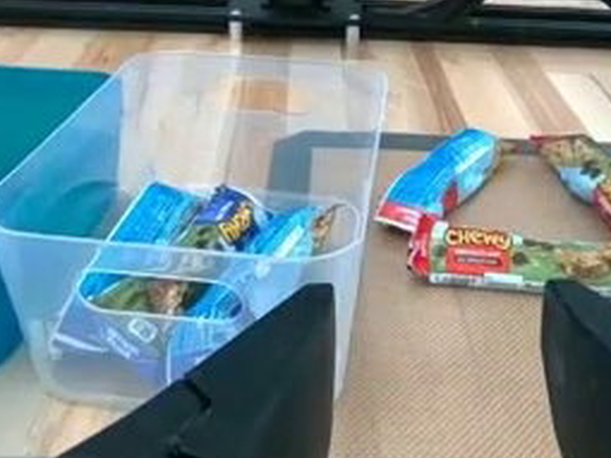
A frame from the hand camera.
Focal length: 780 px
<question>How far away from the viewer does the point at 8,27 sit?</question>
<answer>Approximately 0.72 m</answer>
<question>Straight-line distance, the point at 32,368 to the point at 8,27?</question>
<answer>Approximately 0.48 m</answer>
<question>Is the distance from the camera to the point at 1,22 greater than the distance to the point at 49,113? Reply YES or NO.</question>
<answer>YES</answer>
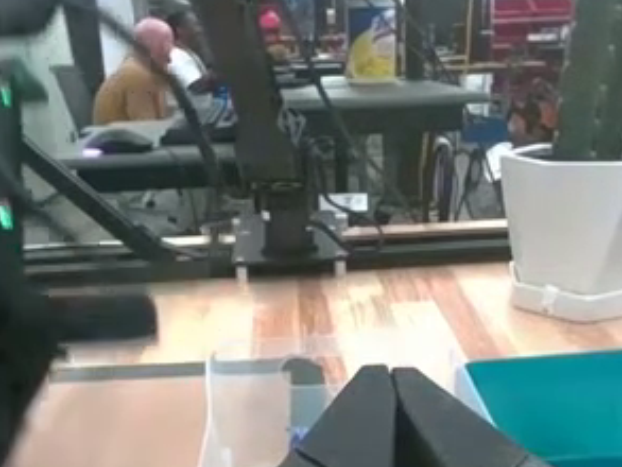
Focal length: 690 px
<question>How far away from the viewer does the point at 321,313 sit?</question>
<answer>Approximately 0.65 m</answer>
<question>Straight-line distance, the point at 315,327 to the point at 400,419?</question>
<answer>Approximately 0.54 m</answer>
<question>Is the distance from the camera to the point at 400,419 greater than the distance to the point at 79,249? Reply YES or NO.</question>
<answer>NO</answer>
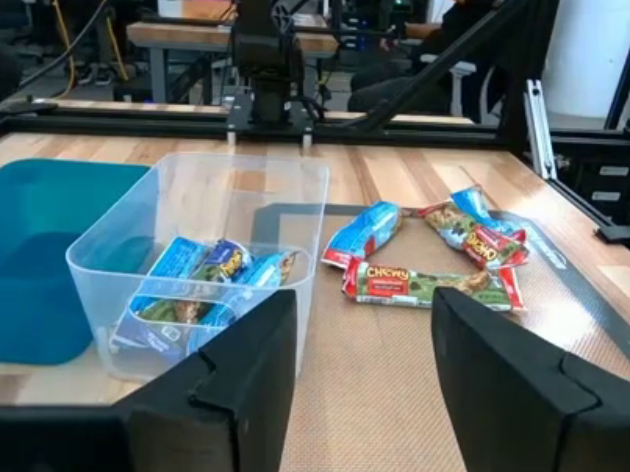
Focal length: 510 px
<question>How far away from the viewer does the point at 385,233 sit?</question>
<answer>Approximately 0.48 m</answer>
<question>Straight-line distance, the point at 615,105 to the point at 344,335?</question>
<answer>Approximately 3.76 m</answer>
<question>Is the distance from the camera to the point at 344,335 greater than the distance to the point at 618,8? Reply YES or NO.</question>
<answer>NO</answer>
